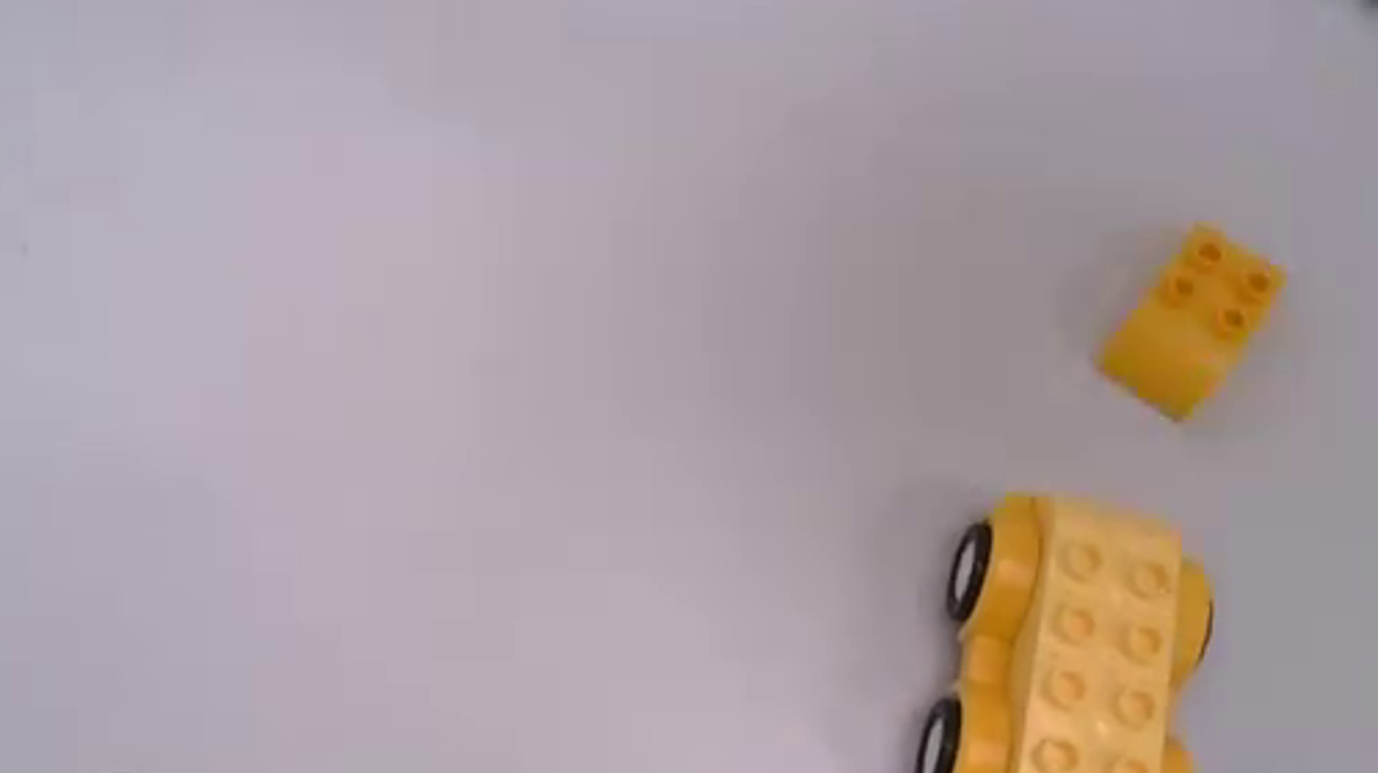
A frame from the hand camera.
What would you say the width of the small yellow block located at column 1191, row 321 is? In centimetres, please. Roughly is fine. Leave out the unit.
3
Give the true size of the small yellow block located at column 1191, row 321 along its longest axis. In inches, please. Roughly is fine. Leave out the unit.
2
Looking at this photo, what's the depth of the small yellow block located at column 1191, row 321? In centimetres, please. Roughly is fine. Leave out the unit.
31
